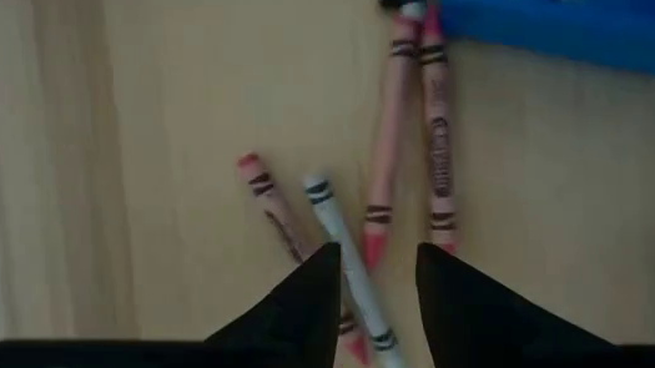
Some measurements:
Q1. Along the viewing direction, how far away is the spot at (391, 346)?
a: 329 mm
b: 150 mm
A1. b

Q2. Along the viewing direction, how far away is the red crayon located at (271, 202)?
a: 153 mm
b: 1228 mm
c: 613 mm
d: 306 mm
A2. a

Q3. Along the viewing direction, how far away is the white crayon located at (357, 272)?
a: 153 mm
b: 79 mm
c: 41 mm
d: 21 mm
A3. a

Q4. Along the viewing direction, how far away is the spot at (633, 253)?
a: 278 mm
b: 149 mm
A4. b

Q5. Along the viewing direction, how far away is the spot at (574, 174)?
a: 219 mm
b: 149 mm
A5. b

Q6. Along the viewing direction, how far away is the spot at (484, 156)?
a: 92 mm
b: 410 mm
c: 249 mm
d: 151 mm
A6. d

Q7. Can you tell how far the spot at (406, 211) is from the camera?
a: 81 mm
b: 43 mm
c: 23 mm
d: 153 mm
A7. d

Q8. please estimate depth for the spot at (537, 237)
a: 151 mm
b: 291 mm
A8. a

